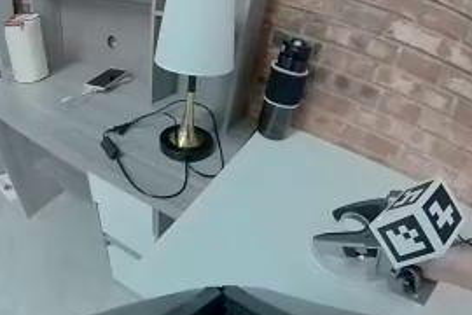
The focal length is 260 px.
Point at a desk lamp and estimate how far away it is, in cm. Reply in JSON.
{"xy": [196, 30], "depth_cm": 43.2}
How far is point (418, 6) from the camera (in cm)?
46.7
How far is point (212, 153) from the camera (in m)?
0.640
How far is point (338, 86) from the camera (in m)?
0.656
